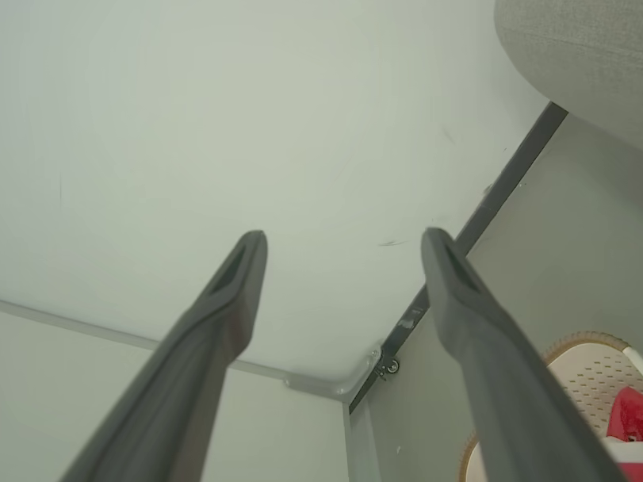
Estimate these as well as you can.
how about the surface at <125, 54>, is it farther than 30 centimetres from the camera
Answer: yep
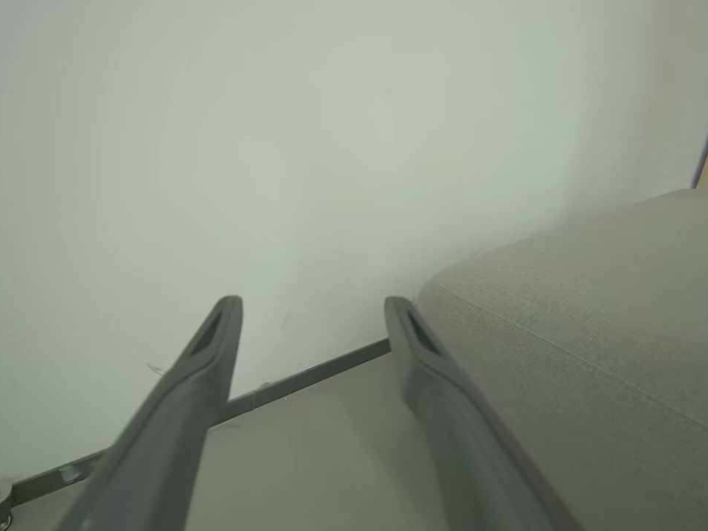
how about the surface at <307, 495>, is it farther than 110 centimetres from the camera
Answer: nope
